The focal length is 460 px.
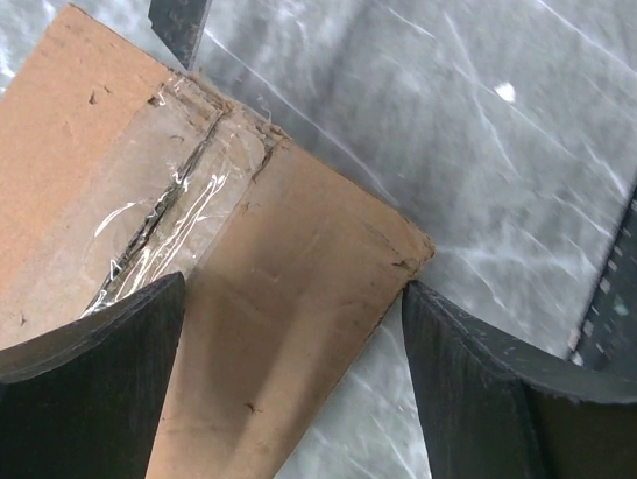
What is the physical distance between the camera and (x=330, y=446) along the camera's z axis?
241mm

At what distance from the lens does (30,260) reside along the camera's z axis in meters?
0.159

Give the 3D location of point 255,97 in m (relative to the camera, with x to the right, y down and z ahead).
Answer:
(-0.036, -0.082, 0.260)

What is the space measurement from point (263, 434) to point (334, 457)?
11.4 centimetres

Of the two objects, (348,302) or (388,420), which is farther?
(388,420)

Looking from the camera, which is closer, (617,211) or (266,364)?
(266,364)

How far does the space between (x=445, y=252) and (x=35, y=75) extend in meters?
0.198

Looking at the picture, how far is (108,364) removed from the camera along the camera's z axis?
0.094 metres

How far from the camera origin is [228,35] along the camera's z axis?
26.6cm

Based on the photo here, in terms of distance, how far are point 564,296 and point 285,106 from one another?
0.177m

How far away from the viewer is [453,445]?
0.317ft

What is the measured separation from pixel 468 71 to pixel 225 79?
136mm

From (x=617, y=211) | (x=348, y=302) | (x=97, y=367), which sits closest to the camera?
(x=97, y=367)

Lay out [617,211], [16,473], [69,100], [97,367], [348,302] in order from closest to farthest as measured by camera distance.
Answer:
[16,473], [97,367], [348,302], [69,100], [617,211]

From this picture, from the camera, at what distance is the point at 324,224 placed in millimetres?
143

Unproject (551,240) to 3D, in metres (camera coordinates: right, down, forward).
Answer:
(0.117, 0.001, 0.231)

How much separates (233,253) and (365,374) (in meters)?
0.127

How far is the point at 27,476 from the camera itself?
69 mm

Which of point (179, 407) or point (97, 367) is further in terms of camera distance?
point (179, 407)

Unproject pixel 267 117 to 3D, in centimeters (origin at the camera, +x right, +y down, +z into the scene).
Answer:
(-2.9, -7.0, 25.8)

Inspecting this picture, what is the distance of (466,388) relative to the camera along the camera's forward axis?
0.292ft

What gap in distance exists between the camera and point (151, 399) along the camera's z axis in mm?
121

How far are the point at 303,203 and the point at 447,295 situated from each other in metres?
0.124
